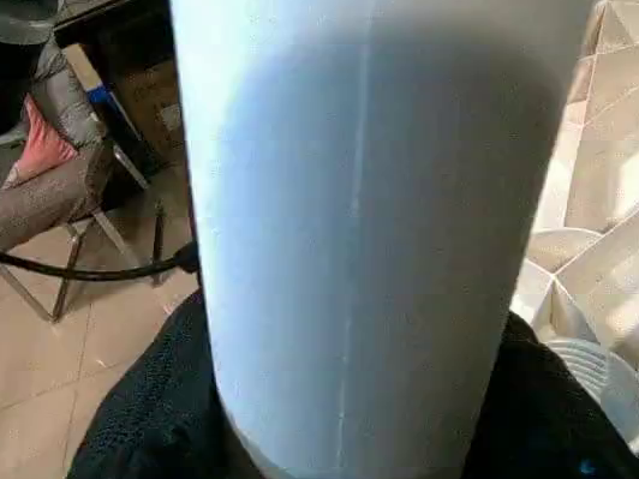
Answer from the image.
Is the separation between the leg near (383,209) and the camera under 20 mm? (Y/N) N
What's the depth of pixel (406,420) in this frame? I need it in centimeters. The depth is 6.3 cm.
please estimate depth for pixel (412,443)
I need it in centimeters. That's 6.5 cm.
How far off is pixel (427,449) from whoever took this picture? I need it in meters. 0.067 m.
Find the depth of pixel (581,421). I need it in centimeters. Roughly 6.4 cm.
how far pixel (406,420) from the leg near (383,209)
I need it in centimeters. Looks like 3.1 cm.
